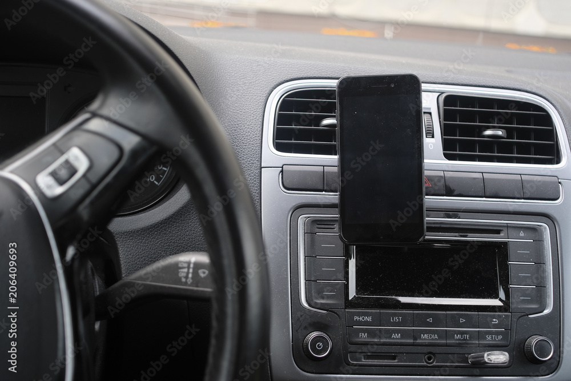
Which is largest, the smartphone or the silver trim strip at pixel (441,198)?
The silver trim strip.
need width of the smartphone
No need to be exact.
3 inches.
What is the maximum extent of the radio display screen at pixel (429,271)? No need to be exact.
5 inches.
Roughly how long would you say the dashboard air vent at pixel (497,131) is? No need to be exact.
4 inches.
